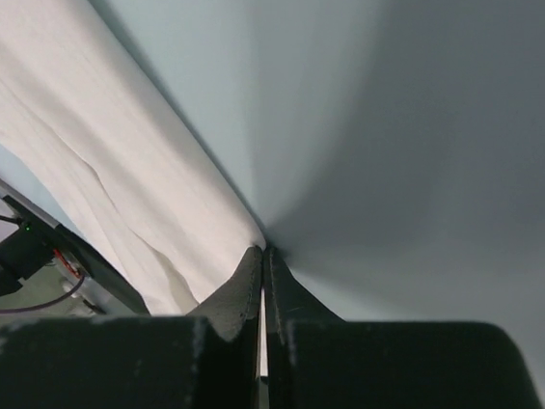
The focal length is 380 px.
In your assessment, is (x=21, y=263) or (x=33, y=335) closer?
(x=33, y=335)

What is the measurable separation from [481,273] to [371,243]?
0.102 feet

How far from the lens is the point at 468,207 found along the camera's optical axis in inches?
3.36

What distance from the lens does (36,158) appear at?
0.272 meters

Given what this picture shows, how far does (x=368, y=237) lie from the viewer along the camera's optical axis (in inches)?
4.52

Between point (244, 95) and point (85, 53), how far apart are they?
7.6 centimetres

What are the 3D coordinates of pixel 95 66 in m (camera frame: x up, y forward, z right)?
(0.052, 0.143, -0.067)

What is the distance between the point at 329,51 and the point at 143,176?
4.74 inches

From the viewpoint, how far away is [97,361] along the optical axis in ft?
0.112

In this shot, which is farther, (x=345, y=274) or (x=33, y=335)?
(x=345, y=274)

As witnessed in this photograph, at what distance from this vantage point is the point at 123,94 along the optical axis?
5.60 inches

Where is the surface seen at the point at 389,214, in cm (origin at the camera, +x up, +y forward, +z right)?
(-0.3, 10.2, 3.1)

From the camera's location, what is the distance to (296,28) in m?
0.082

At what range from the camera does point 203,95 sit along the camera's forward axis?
0.386 ft

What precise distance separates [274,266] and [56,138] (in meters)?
0.165

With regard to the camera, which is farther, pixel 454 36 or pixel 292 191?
pixel 292 191

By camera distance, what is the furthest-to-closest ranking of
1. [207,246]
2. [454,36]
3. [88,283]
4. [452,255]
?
[88,283], [207,246], [452,255], [454,36]

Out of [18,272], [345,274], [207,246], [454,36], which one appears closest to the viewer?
[454,36]

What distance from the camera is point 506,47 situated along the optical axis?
0.061 meters

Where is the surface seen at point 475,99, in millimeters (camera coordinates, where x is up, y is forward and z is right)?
(19, 69, 37)

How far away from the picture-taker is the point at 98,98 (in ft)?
0.512

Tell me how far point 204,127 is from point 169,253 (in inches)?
4.35
